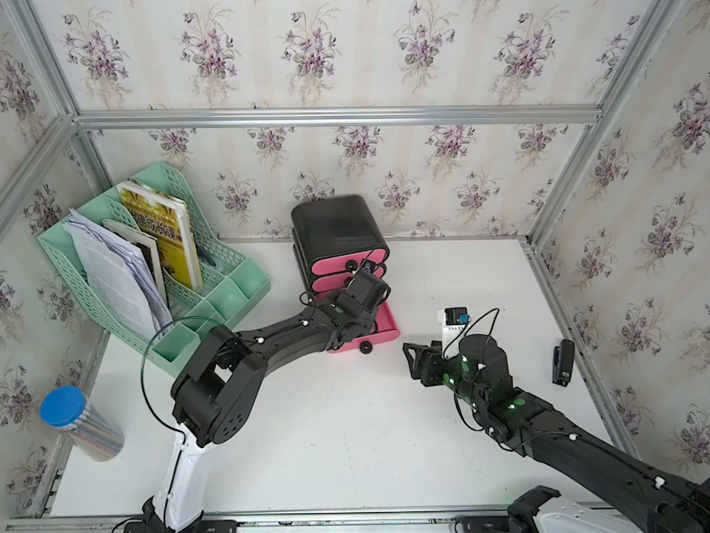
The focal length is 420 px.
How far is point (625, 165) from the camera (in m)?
0.93
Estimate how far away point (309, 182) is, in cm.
113.7
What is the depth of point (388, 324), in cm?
102.7
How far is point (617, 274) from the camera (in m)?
0.98
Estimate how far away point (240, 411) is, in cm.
52.9
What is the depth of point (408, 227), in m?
1.25
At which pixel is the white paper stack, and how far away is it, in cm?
(142, 307), 88.2 cm
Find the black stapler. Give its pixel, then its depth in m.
(562, 362), 0.947 m
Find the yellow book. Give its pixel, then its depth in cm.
(161, 215), 94.1 cm
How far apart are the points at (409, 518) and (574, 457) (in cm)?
37.3
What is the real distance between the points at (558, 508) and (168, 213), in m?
0.88
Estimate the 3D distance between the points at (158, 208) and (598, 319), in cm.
106.2
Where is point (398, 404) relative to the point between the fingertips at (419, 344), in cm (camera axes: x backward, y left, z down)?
-6.5, 3.0, 13.9
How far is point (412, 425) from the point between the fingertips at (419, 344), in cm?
17.7
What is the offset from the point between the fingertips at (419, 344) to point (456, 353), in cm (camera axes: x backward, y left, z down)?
18.4, -1.6, -1.4
